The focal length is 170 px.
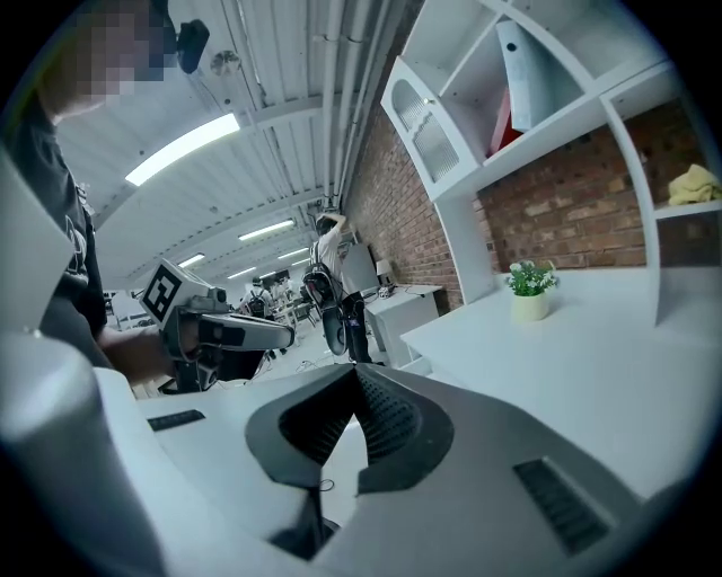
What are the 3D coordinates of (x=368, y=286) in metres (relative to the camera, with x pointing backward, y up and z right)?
(-2.733, -0.067, 0.184)

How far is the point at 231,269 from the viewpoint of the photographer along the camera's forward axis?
3.90 m

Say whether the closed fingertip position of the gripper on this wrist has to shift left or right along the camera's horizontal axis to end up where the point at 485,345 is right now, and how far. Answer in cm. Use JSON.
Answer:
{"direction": "right", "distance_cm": 37.9}

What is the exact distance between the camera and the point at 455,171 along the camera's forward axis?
512mm

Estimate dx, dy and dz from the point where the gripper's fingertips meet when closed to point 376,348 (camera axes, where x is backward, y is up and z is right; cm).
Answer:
(-210.9, -84.5, 26.9)

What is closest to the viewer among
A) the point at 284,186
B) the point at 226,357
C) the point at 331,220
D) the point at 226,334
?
the point at 226,334

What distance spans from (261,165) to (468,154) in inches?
101.76

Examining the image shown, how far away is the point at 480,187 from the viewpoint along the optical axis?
63.9 centimetres

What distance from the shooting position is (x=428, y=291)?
1.33 m

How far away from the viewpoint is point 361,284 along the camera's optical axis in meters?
2.71

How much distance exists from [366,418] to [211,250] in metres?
5.08

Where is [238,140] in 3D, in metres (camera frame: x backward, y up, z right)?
(-1.352, 1.610, -1.334)

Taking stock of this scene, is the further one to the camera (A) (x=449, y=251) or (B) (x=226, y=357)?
(A) (x=449, y=251)

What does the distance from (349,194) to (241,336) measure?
328.9cm

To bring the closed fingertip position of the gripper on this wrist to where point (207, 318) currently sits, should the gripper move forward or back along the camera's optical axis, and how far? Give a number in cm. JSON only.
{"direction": "forward", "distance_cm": 4.4}

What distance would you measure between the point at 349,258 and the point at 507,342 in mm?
2473

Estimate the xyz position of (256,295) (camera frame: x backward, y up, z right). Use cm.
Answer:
(-287.4, -24.3, -183.9)

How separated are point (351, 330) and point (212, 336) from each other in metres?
1.50

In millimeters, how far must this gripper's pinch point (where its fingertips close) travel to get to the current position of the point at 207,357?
190

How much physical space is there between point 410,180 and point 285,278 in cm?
348.1

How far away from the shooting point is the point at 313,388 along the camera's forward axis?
71 millimetres

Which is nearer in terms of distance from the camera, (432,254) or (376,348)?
(432,254)

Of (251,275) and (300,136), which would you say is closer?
(300,136)

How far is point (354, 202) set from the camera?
2.80 meters

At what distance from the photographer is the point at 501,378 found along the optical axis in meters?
0.28

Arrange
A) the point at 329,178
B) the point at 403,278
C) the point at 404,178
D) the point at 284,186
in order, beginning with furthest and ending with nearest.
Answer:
the point at 284,186 > the point at 329,178 > the point at 403,278 > the point at 404,178

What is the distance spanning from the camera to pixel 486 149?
0.42 meters
